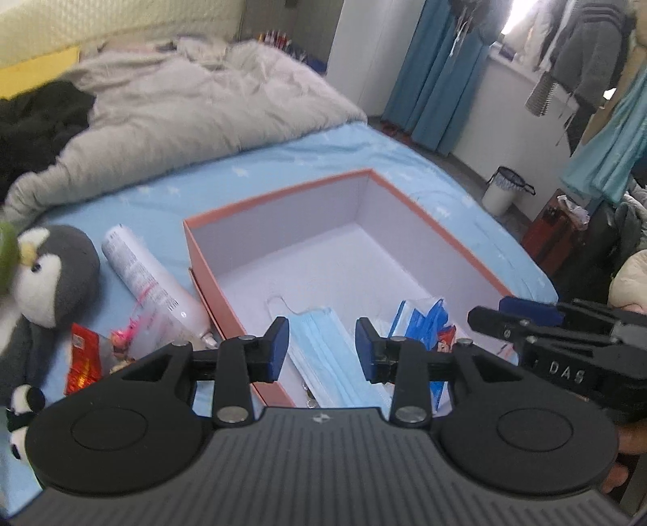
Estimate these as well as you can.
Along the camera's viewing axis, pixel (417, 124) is 205 cm out.
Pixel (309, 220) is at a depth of 46 cm.
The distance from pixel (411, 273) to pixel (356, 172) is 18 cm.
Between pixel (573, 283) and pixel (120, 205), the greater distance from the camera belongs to pixel (573, 283).
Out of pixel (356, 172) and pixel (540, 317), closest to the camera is pixel (540, 317).
